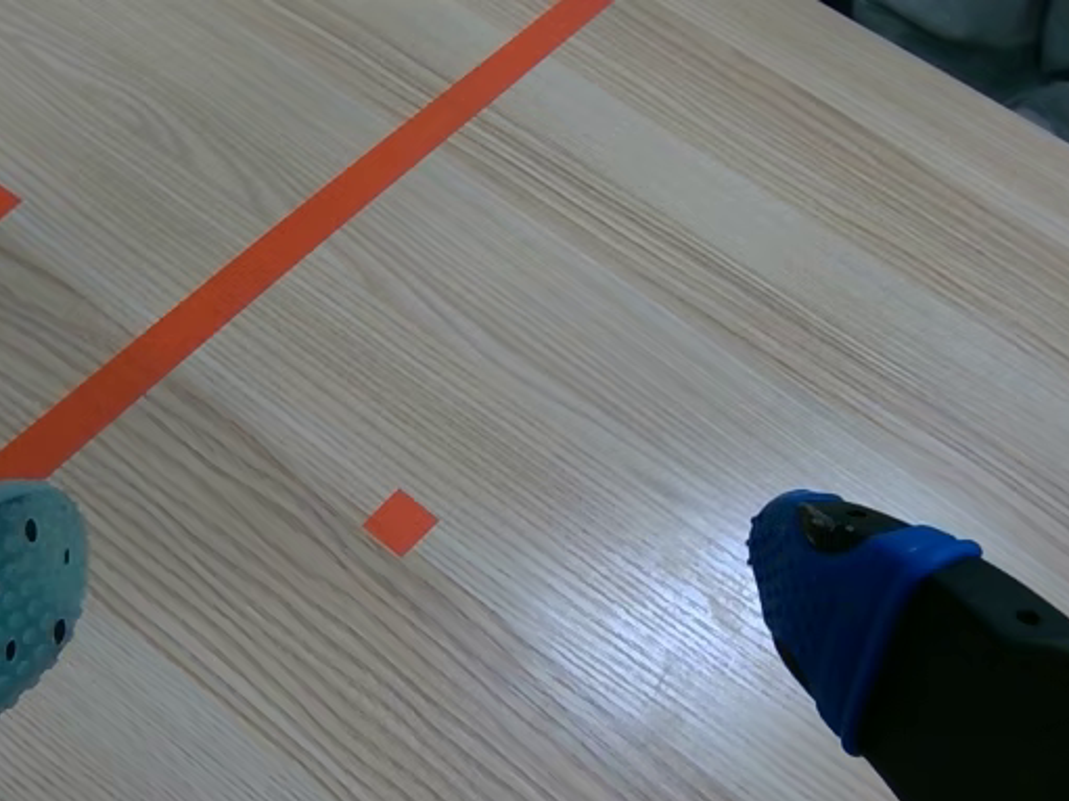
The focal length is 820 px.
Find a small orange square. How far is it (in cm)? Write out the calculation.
Position in the image: (404, 521)
Endpoints: (381, 541), (418, 504)
Size in pixels = √((418 − 381)² + (541 − 504)²) = 52 px
True size ≈ 1.9 cm
Distance = focal length × true size ÷ size in pixels = 820 × 1.9 ÷ 52 = 30.0 cm
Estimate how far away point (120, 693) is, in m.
0.261
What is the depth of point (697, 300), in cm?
35.8
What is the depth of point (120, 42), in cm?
37.3
